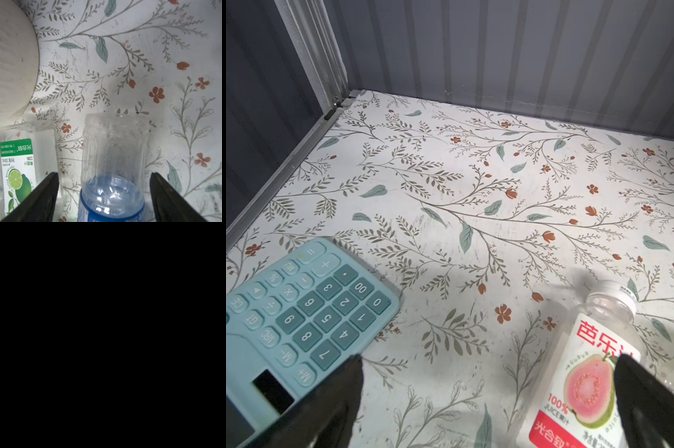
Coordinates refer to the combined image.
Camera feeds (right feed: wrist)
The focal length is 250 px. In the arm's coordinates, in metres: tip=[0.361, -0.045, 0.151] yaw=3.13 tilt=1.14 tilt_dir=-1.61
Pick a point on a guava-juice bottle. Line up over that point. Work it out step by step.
Guava-juice bottle: pixel (587, 374)
Spot straight below the gripper: (472, 410)
Gap right in the picture ≈ 0.079 m
Gap up in the picture ≈ 0.016 m
Picture right, in the arm's axes = (cos(yaw), sin(yaw)) = (cos(3.13), sin(3.13)) = (-1.000, 0.012)
Picture up, in the arm's axes = (-sin(yaw), cos(yaw)) = (-0.012, -1.000)
Move = gap right × picture right + gap up × picture up = 0.079 × (-1.000, 0.012) + 0.016 × (-0.012, -1.000) = (-0.079, -0.015) m
Goal = tip + move = (0.361, -0.045) + (-0.079, -0.015) = (0.282, -0.060) m
Distance to move = √((-0.079)² + (-0.015)²) = 0.080 m
Lined up before moving (within 0.02 m)? 0.080 ≥ 0.02, so no
